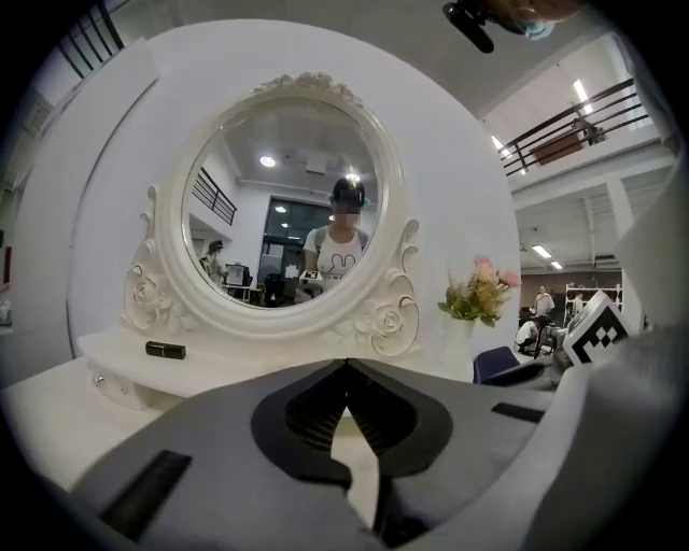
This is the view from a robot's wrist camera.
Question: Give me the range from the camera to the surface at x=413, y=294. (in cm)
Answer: 34.2 cm

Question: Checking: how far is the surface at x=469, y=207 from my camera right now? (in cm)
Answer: 45.7 cm

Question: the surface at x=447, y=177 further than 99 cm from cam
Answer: nope

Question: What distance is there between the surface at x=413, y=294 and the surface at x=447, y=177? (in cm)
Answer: 41.7 cm

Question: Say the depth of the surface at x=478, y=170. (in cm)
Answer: 50.8 cm

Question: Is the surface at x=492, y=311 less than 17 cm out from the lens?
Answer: nope

